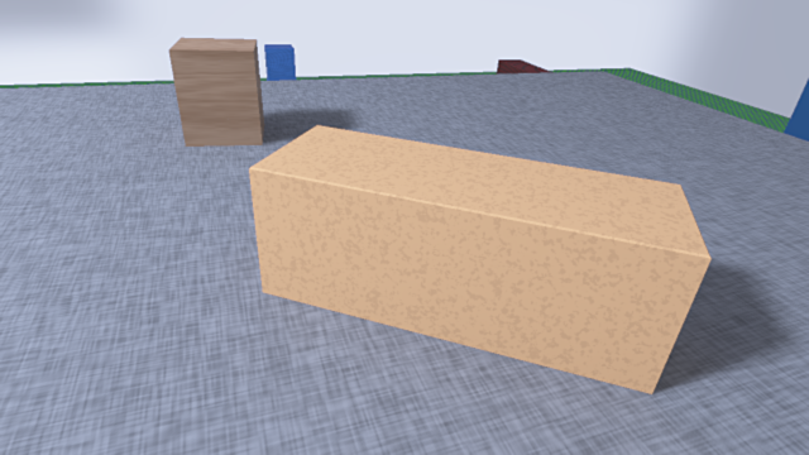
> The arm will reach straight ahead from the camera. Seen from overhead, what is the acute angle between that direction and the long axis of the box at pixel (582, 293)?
74°
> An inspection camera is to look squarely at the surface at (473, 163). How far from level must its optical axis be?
90°
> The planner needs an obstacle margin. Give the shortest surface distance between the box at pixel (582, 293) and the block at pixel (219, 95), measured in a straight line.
18.1 cm
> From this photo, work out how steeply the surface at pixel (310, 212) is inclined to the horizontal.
90°
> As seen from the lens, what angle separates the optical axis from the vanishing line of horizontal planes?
30°
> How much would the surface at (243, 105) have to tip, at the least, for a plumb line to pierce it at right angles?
90°
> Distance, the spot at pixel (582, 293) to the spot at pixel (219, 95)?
37.1 cm
